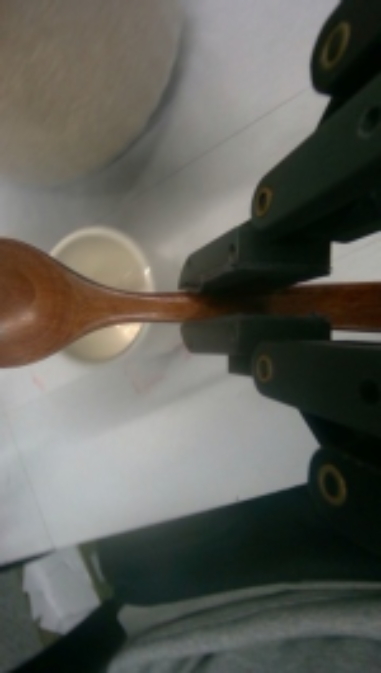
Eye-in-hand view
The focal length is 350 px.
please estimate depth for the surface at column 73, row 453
About 9.6 inches
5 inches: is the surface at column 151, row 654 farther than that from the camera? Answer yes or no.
Yes
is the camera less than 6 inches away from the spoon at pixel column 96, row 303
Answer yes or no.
Yes
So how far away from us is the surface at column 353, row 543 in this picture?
About 10.3 inches
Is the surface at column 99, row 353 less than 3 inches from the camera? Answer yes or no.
No
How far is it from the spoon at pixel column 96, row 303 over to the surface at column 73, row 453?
About 7.3 inches
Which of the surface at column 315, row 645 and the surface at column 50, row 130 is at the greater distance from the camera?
The surface at column 315, row 645
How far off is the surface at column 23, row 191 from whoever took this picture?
About 9.8 inches
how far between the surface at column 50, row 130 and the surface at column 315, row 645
About 13.7 inches
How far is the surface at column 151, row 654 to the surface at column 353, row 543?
About 7.3 inches
